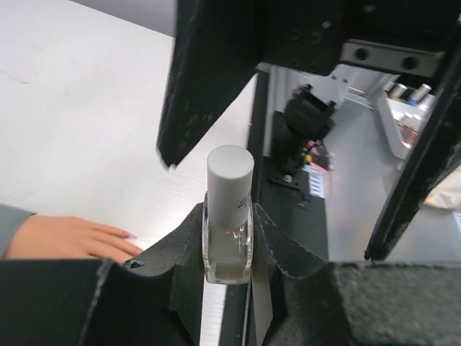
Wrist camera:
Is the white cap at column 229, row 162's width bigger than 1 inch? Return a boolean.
False

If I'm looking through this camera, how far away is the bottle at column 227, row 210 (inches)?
Around 4.0 inches.

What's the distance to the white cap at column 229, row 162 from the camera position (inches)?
That's 3.6 inches.

